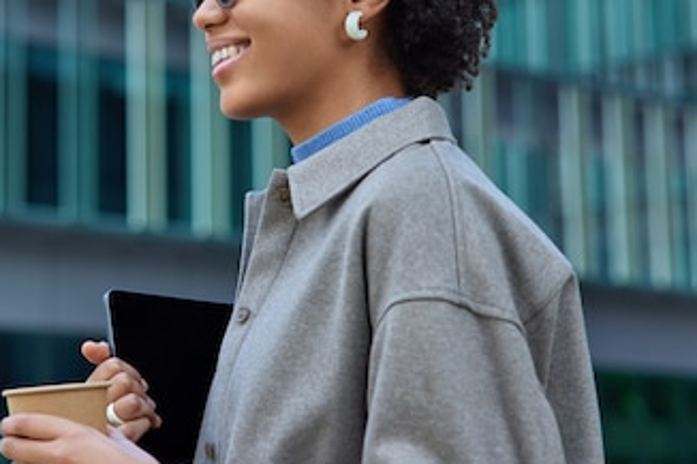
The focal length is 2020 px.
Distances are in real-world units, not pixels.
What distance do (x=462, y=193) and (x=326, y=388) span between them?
25 cm

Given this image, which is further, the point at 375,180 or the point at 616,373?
the point at 616,373

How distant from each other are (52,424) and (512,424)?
47 centimetres

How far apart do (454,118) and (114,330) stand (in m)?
30.1

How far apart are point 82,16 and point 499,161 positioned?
8773mm

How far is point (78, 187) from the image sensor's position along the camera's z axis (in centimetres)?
2670

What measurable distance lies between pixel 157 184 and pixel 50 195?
185cm

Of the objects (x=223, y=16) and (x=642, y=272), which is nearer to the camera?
(x=223, y=16)

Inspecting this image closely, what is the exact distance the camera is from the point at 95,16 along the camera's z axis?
2731 cm

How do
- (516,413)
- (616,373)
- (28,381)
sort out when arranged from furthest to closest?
1. (616,373)
2. (28,381)
3. (516,413)

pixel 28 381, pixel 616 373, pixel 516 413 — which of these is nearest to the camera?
pixel 516 413

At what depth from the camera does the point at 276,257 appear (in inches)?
92.0

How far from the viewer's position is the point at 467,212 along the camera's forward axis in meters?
2.13

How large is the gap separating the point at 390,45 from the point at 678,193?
3485cm

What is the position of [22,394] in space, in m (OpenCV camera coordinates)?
(-0.34, 0.17, 2.09)

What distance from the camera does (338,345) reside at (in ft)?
6.99

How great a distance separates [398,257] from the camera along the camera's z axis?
2.10 metres

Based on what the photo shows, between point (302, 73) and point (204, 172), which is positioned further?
point (204, 172)

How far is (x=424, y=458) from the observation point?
2.01 m

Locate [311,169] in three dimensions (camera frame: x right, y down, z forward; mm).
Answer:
(-42, -70, 2294)

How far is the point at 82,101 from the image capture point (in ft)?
88.5

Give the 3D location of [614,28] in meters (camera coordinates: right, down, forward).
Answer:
(5.39, -4.11, 41.05)

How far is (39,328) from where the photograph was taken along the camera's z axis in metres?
26.4
